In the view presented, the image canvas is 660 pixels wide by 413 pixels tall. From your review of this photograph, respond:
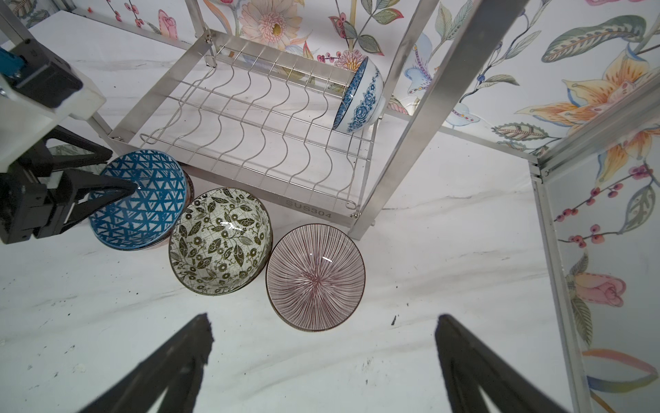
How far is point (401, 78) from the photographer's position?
49.3 cm

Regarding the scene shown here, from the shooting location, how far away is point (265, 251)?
0.28 m

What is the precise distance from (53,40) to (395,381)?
0.88m

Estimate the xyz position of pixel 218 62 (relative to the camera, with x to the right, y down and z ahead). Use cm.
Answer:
(-23.0, -27.6, 51.3)

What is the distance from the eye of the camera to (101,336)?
275mm

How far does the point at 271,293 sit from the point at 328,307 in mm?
74

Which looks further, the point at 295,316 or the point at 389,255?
the point at 389,255

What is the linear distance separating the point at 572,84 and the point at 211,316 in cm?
67.6

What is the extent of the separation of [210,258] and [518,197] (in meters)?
0.54

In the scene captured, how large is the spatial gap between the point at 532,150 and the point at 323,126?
1.562ft

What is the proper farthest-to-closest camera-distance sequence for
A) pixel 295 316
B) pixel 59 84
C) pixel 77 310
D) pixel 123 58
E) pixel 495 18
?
pixel 123 58
pixel 77 310
pixel 295 316
pixel 59 84
pixel 495 18

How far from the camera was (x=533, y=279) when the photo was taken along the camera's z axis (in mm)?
364

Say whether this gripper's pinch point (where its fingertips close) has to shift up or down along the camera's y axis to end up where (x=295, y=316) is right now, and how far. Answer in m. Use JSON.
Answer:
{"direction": "down", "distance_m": 0.076}

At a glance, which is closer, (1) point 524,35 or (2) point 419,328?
(2) point 419,328

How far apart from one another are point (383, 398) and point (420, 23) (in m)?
0.45

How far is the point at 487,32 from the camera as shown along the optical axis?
4.65 inches

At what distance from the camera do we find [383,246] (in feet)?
1.19

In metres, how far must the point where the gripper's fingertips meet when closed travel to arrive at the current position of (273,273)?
0.18

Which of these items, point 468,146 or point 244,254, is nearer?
point 244,254

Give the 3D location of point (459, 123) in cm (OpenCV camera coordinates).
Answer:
(31.2, -15.3, 52.1)

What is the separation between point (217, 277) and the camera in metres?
0.28

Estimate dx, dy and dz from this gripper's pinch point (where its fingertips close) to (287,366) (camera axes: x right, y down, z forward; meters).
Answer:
(-0.041, 0.145, 0.187)

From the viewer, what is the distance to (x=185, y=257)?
275 millimetres

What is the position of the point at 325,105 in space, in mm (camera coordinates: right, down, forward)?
(9, -177, 487)

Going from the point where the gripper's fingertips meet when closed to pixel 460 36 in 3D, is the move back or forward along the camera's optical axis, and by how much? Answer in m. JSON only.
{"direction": "forward", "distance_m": 0.031}

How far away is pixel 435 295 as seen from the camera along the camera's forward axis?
0.34m

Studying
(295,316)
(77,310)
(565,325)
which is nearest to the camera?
(295,316)
